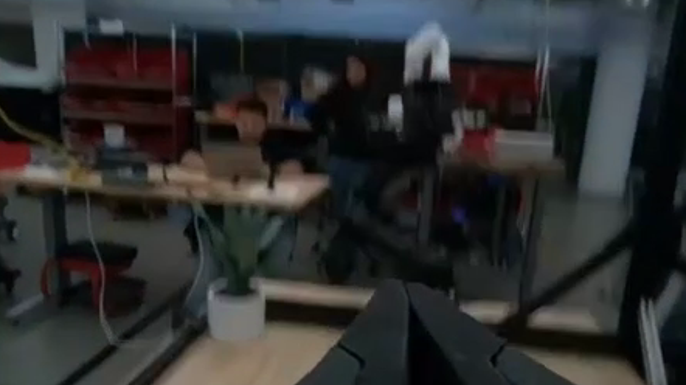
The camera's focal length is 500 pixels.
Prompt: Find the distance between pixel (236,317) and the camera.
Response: approximately 0.82 meters

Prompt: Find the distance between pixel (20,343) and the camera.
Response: approximately 2.46 meters

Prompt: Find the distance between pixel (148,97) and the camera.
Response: approximately 4.52 meters

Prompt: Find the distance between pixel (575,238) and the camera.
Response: approximately 4.32 meters

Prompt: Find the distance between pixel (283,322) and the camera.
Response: approximately 0.91 meters

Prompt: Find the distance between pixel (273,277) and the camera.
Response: approximately 2.90 meters

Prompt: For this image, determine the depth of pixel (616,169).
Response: approximately 4.62 meters

